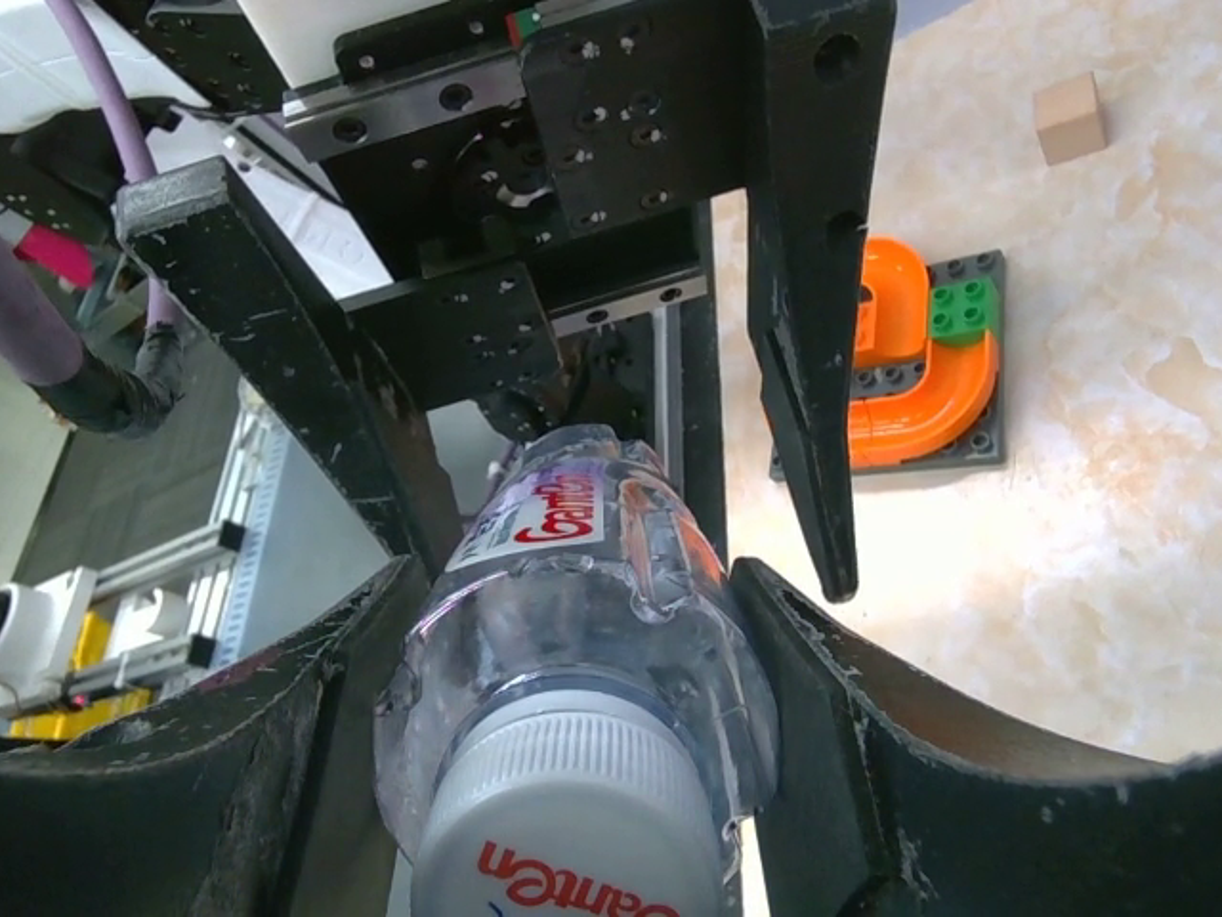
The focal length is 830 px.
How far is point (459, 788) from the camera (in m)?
0.084
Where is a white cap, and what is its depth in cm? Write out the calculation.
Location: (571, 822)
Edges: (434, 803), (707, 803)
Apparent size = 707 - 434 = 273 px
Physical size ≈ 2.8 cm
Depth = focal length · physical size / apparent size = 830 · 2.8 / 273 = 8.5 cm
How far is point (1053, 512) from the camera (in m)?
0.392
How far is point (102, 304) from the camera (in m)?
3.339
